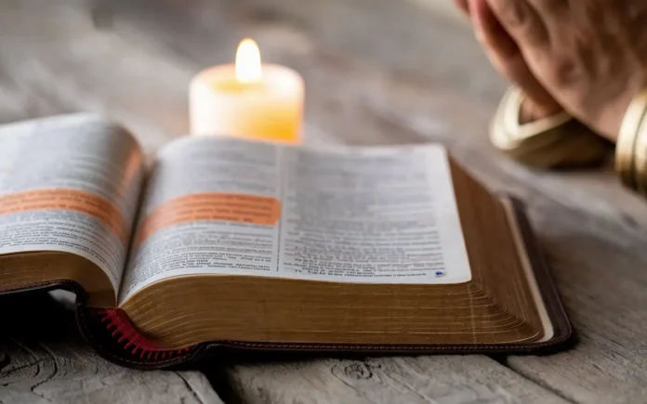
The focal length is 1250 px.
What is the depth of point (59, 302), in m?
0.57
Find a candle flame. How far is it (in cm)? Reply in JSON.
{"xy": [248, 61], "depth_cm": 69.8}
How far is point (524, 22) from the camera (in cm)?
63.2
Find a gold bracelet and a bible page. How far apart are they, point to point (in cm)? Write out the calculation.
Gold bracelet: at (544, 137), depth ≈ 68.6 cm
Bible page: at (297, 215), depth ≈ 57.7 cm
Difference across the image ≈ 14.0 cm
Depth difference = 68.6 - 57.7 = 10.9 cm
Distance = √(difference across the image² + depth difference²) = √(14.0² + 10.9²) = 17.7 cm
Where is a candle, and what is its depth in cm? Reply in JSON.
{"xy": [247, 99], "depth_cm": 67.9}
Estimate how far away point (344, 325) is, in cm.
53.3
